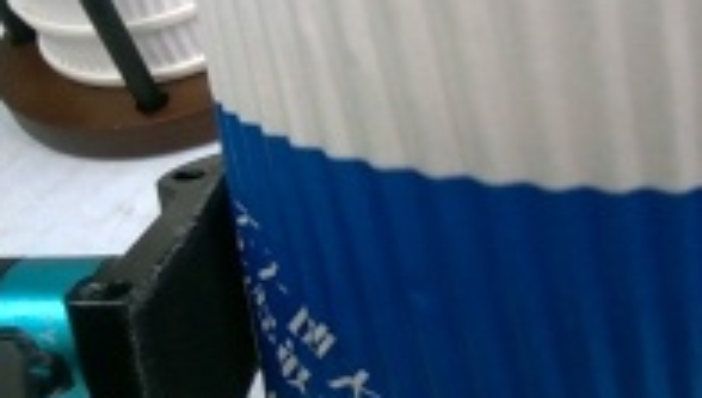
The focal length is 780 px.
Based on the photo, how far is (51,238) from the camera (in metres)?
0.20

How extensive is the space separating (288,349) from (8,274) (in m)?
0.04

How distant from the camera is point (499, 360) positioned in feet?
0.20

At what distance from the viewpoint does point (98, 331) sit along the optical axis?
0.249ft

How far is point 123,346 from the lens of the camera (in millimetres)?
76

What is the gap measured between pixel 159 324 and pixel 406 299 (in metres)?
0.03

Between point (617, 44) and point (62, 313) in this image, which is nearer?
point (617, 44)

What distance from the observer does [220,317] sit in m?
0.09

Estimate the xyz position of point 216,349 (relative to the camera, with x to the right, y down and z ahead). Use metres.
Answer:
(-0.015, 0.017, 0.090)

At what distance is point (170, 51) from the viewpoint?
0.21 meters

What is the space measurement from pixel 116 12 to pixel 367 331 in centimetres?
14.9

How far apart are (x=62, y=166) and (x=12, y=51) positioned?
0.05 m

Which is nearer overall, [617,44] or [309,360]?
[617,44]

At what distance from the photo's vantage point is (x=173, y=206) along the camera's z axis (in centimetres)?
9.4

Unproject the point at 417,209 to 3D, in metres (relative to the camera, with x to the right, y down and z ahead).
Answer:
(0.005, 0.001, 0.058)

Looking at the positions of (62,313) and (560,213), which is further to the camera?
(62,313)

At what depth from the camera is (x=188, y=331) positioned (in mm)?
84

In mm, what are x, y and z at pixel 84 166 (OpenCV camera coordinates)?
(-68, -8, 217)

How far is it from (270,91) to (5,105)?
0.19 meters

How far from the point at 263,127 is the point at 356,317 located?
17mm

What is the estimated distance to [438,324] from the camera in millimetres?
60
